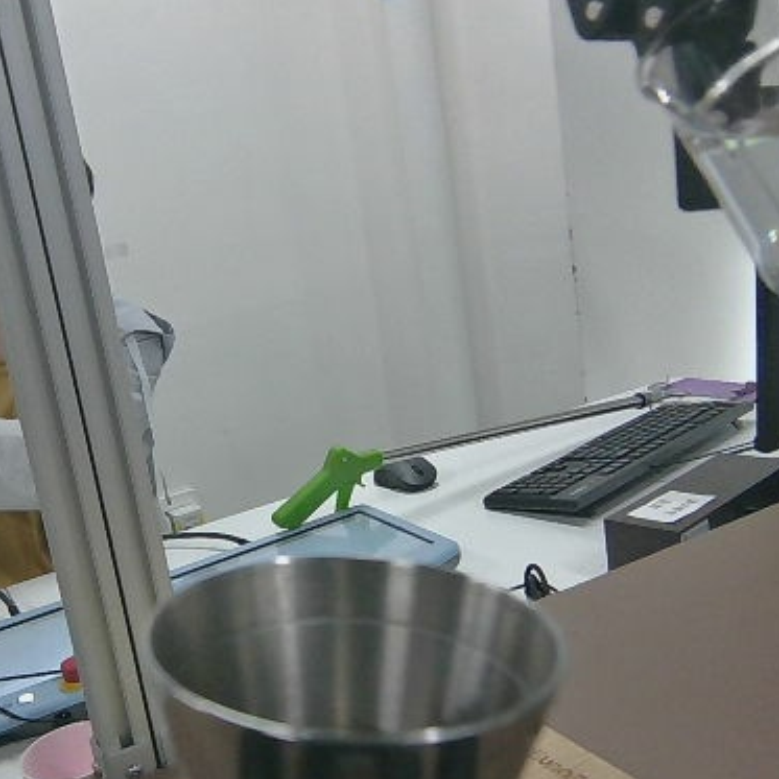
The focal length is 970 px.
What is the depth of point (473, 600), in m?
0.193
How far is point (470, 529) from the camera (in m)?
1.175
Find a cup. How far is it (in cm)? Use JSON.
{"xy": [773, 76], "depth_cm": 21.7}
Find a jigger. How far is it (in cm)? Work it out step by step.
Position in the image: (333, 769)
Endpoints: (174, 744), (529, 744)
Apparent size = 529 - 174 = 355 px
True size ~ 5.9 cm
Distance from the camera = focal length * true size / apparent size = 970 * 5.9 / 355 = 16.1 cm
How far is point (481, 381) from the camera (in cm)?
263.3
